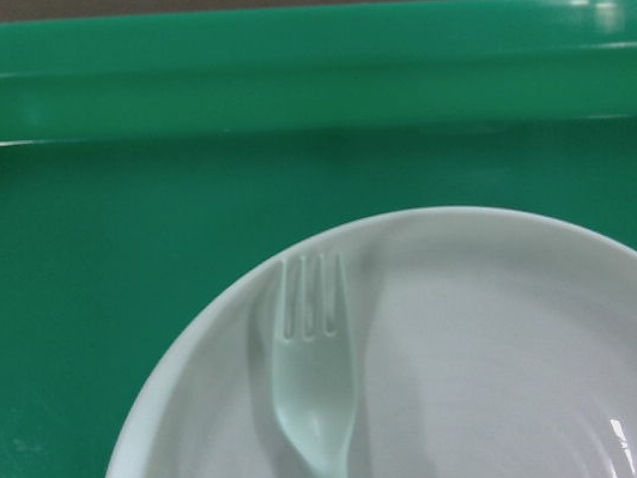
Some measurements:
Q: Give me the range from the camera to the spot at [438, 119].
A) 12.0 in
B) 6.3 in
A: B) 6.3 in
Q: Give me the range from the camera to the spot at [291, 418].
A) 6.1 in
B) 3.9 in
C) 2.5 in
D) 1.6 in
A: A) 6.1 in
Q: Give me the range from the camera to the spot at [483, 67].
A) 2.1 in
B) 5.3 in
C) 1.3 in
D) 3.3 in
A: B) 5.3 in
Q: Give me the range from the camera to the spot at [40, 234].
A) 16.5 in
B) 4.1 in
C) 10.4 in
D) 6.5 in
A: D) 6.5 in
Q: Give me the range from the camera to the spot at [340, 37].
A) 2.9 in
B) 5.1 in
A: B) 5.1 in
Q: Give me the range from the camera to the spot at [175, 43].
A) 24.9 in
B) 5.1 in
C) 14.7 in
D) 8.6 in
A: B) 5.1 in
